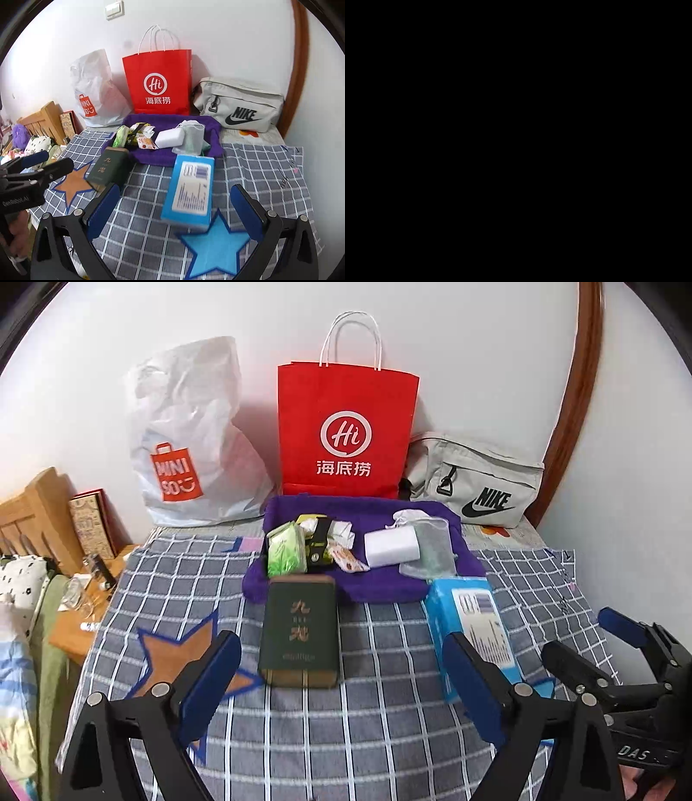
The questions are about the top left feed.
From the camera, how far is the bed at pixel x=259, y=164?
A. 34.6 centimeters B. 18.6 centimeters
A

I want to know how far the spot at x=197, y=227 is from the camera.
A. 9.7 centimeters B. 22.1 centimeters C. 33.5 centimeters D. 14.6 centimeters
B

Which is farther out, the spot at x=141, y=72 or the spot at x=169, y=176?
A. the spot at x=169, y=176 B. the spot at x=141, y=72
B

